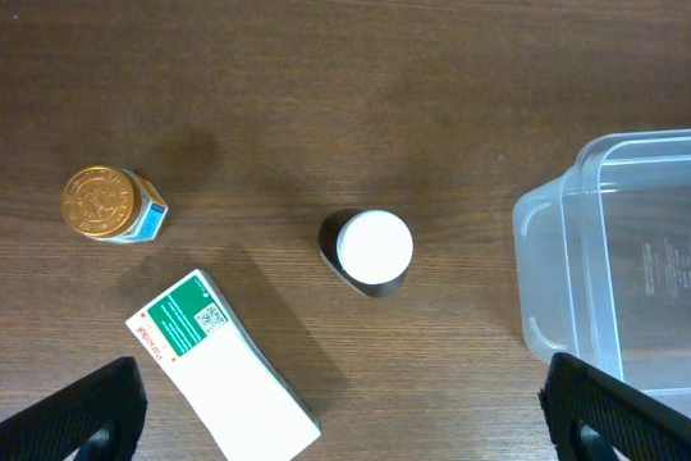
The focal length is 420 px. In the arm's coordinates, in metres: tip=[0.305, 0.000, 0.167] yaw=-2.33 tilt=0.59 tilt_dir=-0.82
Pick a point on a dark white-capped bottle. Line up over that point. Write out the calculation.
Dark white-capped bottle: pixel (365, 237)
Going straight down, the gripper lands at: (334, 318)
Offset right in the image ~ 0.010 m
Offset up in the image ~ 0.040 m
Image right, in the arm's axes = (cos(yaw), sin(yaw)) = (cos(-2.33), sin(-2.33)) = (-0.688, -0.725)
Image up, in the arm's axes = (-sin(yaw), cos(yaw)) = (0.725, -0.688)
Move = offset right * image right + offset up * image up = 0.010 * (-0.688, -0.725) + 0.040 * (0.725, -0.688) = (0.022, -0.035) m
New position = tip + move = (0.305, 0.000) + (0.022, -0.035) = (0.327, -0.035) m
Distance to move = sqrt(0.022**2 + (-0.035)**2) = 0.041 m
Lined up already (within 0.02 m)? 0.041 >= 0.02, so no
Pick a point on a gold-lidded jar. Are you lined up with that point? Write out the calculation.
Gold-lidded jar: pixel (100, 194)
Going straight down, the gripper lands at: (334, 318)
Offset right in the image ~ -0.126 m
Offset up in the image ~ 0.068 m
Image right, in the arm's axes = (cos(yaw), sin(yaw)) = (cos(-2.33), sin(-2.33)) = (-0.688, -0.725)
Image up, in the arm's axes = (-sin(yaw), cos(yaw)) = (0.725, -0.688)
Move = offset right * image right + offset up * image up = -0.126 * (-0.688, -0.725) + 0.068 * (0.725, -0.688) = (0.136, 0.045) m
New position = tip + move = (0.305, 0.000) + (0.136, 0.045) = (0.441, 0.045) m
Distance to move = sqrt(0.136**2 + 0.045**2) = 0.143 m
Lined up (within 0.02 m)? 0.143 >= 0.02, so no
